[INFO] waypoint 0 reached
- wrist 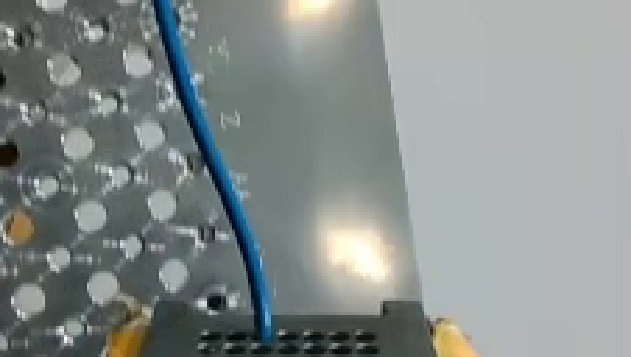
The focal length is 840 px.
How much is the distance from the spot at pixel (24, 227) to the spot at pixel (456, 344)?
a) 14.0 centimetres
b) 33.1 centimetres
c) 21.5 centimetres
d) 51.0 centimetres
a

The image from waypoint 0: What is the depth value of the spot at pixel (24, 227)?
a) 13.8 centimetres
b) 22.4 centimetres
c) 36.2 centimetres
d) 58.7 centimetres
b

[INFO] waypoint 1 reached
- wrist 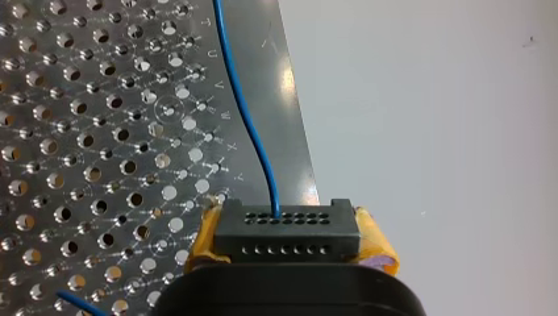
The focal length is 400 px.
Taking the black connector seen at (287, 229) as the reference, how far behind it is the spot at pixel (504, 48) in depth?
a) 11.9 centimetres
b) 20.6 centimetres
b

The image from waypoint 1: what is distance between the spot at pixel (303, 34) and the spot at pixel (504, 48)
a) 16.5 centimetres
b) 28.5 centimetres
a

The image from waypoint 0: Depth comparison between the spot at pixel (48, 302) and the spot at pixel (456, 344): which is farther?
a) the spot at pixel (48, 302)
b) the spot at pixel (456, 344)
a

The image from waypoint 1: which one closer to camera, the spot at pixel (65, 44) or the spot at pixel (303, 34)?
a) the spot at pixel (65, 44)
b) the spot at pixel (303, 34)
a

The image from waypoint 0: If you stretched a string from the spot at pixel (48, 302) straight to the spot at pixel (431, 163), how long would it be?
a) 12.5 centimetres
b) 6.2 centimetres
a

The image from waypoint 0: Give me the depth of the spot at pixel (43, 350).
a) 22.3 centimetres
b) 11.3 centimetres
a

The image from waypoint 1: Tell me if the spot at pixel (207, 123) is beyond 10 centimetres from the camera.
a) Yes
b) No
a

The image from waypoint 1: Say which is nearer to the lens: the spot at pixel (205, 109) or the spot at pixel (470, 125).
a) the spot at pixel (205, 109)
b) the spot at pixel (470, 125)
a

